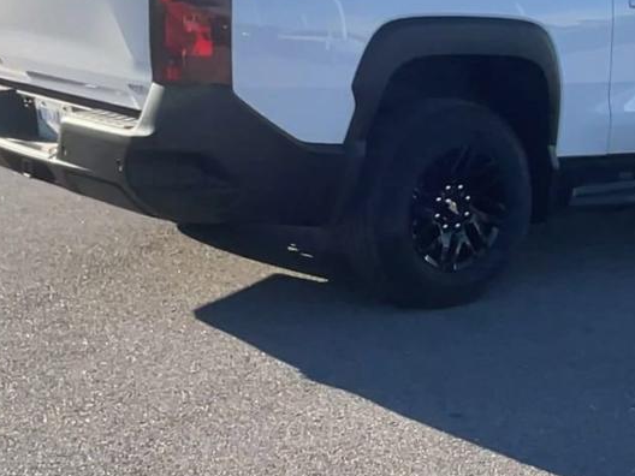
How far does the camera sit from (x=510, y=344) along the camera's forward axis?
526 cm

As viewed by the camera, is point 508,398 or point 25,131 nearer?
point 508,398

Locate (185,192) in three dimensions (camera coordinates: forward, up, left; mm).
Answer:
(4940, 163, 462)

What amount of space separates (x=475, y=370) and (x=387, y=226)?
2.40 ft

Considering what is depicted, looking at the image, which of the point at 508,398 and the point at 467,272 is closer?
the point at 508,398

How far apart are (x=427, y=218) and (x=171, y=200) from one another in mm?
1110

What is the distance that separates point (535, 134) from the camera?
5830 millimetres

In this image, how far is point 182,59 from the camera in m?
4.79

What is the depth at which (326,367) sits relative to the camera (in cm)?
497

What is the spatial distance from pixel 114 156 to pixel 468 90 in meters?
1.63

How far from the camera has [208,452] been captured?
13.7 ft

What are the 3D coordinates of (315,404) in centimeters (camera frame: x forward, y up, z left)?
(460, -56, 0)

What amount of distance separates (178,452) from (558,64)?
8.14 ft

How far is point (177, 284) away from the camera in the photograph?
20.0 ft

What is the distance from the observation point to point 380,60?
16.7 feet

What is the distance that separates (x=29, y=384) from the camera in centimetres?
479

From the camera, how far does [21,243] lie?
6.83 meters

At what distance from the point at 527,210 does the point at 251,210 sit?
1.33 metres

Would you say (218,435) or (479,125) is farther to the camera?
(479,125)

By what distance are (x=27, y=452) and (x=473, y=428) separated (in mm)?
1368

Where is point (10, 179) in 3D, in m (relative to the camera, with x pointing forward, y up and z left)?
(8.52, 0.36, 1.84)
